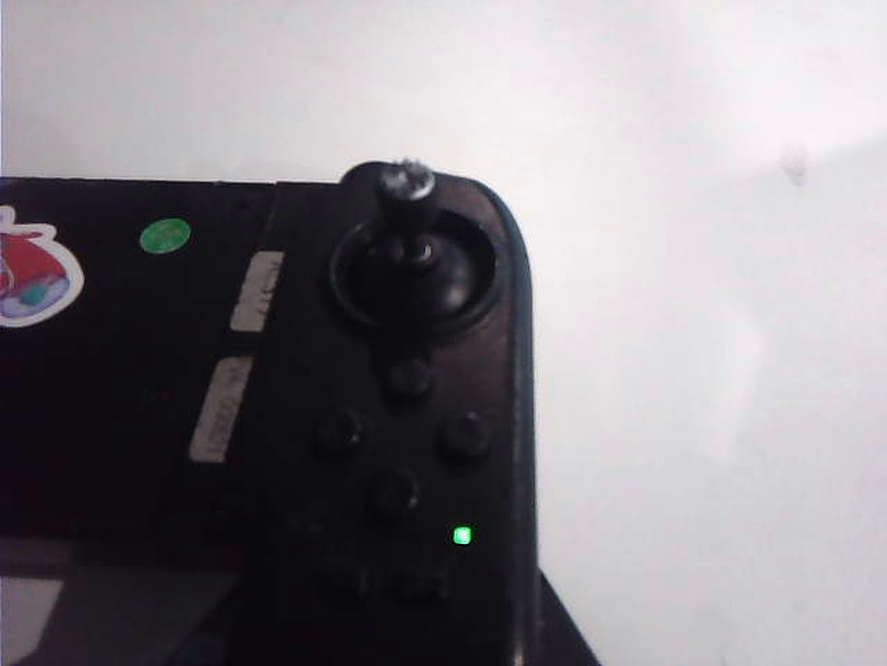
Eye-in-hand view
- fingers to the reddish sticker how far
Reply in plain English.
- It's 92mm.
